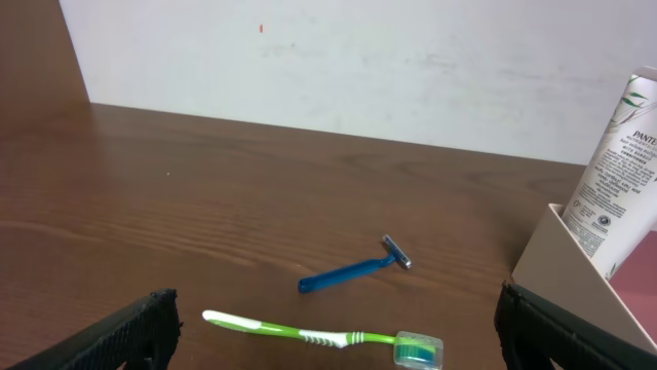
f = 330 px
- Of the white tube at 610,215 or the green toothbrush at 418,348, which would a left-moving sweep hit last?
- the green toothbrush
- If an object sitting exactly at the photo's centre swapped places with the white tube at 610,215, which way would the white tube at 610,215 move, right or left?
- left
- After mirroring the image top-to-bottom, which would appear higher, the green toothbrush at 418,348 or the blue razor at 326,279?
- the green toothbrush
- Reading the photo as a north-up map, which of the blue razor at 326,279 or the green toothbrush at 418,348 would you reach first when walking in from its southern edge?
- the green toothbrush
